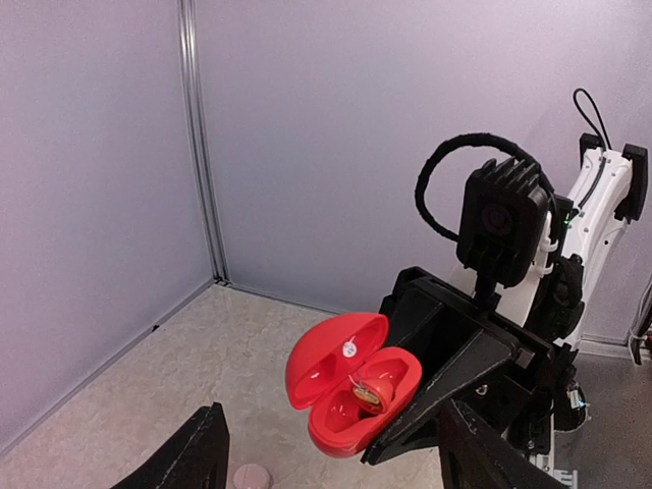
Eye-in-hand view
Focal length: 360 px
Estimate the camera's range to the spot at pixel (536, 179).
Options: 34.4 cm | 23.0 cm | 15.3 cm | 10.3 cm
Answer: 15.3 cm
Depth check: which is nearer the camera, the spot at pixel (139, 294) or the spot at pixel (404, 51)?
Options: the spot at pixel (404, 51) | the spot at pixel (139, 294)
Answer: the spot at pixel (404, 51)
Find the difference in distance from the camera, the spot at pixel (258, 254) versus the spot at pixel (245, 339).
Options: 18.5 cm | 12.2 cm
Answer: 18.5 cm
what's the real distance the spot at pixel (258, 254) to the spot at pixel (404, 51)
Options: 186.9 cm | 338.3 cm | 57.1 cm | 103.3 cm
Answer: 57.1 cm
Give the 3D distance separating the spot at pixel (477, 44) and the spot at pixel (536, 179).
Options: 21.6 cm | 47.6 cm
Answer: 47.6 cm
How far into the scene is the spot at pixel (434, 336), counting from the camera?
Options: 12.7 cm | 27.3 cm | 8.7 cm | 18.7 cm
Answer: 18.7 cm
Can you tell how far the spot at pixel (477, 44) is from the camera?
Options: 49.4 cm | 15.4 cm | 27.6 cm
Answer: 49.4 cm
